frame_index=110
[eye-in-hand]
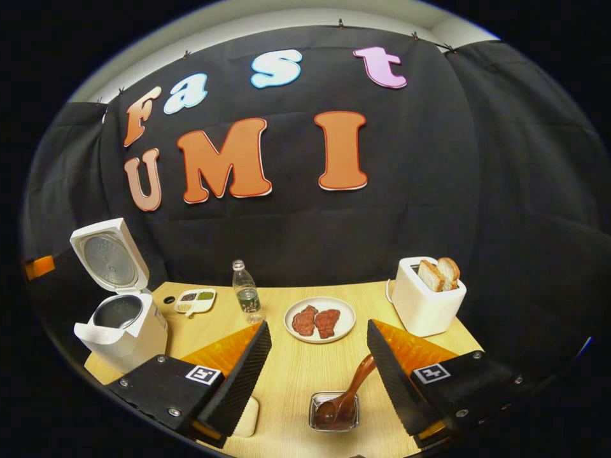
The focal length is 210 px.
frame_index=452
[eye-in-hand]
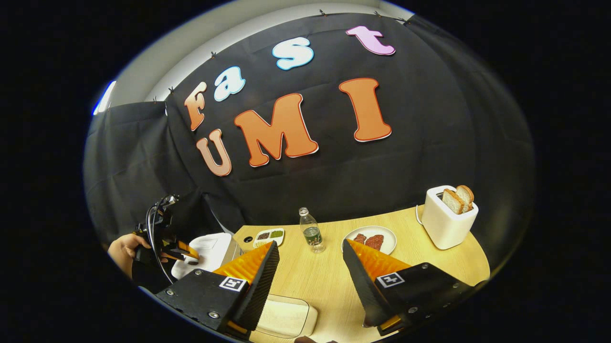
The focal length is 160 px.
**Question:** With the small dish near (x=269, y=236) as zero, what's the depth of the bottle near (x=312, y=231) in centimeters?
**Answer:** -21.4cm

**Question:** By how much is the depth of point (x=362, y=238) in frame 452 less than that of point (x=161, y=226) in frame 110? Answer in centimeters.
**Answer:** 24.4cm

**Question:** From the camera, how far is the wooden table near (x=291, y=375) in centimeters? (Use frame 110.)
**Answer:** 33.4cm

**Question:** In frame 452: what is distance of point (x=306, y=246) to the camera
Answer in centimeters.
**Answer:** 56.6cm

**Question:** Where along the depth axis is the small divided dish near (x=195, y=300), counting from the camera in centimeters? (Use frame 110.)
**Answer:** 63.9cm

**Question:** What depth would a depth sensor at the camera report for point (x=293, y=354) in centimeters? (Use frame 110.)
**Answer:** 40.1cm

